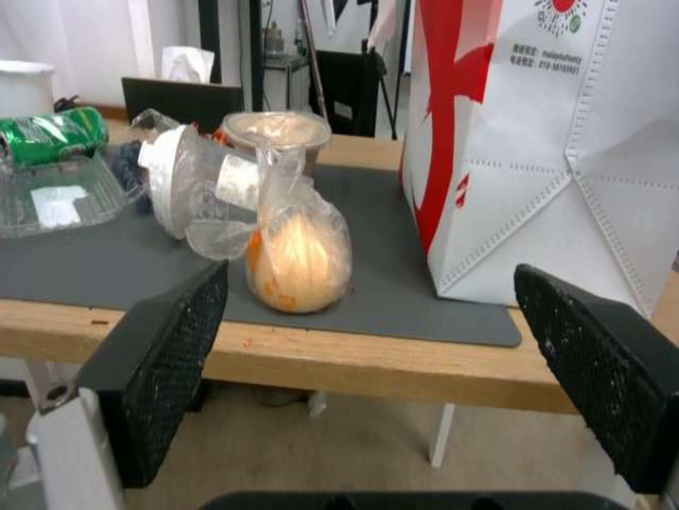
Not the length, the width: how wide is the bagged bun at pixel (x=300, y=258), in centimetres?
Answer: Approx. 7.9 centimetres
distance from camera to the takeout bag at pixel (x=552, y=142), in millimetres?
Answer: Approx. 264 millimetres
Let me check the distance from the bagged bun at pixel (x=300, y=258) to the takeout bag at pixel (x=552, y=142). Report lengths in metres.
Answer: Approx. 0.208 metres
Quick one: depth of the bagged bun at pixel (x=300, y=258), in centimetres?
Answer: Approx. 27.3 centimetres
